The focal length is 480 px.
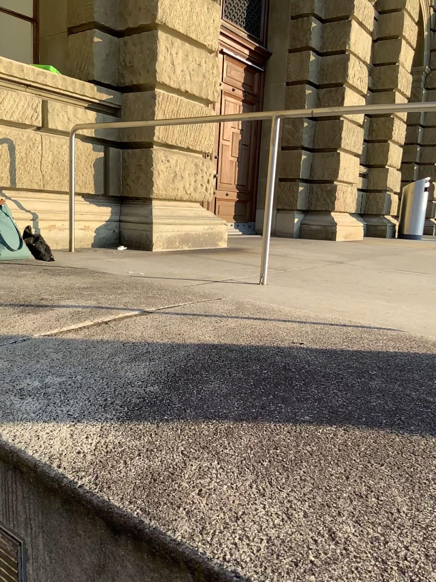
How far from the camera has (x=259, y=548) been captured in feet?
2.02

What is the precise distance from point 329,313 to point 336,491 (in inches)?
54.9

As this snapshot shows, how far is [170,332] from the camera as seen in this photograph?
153 centimetres

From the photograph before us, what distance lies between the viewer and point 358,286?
10.3 ft

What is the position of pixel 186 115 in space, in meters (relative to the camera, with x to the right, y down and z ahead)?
(-0.31, -1.69, 4.84)

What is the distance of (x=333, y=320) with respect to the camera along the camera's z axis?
6.34ft

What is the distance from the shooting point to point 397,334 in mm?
1757

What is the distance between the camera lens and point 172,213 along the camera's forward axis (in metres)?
4.66

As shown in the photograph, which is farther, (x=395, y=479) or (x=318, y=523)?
(x=395, y=479)

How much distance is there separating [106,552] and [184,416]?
0.94 ft

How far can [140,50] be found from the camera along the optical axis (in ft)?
14.7

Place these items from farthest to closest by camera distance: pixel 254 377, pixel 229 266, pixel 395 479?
pixel 229 266 > pixel 254 377 > pixel 395 479

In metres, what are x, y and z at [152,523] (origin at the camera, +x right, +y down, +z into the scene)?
(-0.09, 0.32, 0.65)

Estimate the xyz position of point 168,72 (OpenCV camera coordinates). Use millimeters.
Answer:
(-463, -1996, 4551)

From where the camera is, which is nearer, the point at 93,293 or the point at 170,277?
the point at 93,293

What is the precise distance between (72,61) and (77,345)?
408 centimetres

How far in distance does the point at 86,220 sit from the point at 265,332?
10.4 feet

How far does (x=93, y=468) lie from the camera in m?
0.76

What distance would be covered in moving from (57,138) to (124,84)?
3.14 feet

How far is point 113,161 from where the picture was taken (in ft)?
15.5

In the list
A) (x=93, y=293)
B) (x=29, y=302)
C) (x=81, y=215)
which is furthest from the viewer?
(x=81, y=215)

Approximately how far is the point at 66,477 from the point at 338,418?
529 mm

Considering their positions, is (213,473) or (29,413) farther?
(29,413)
